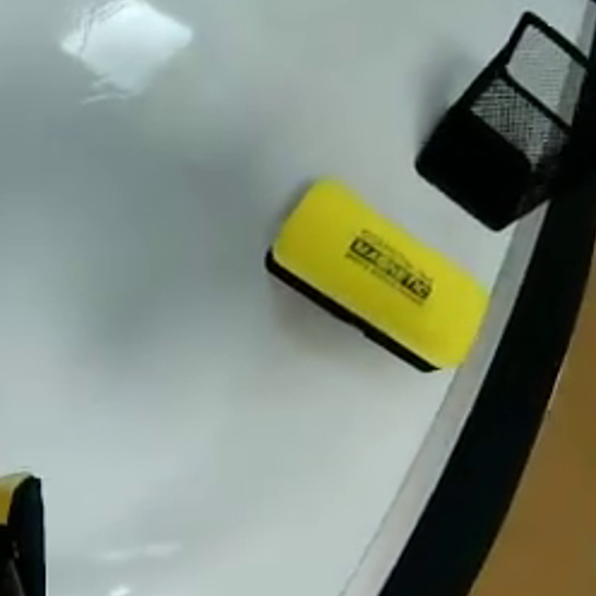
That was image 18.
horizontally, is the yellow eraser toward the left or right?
right
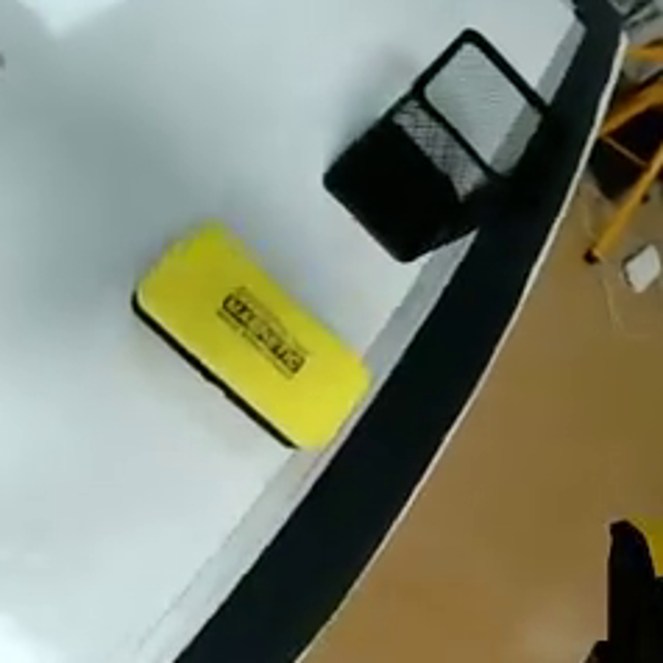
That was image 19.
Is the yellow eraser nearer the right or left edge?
left
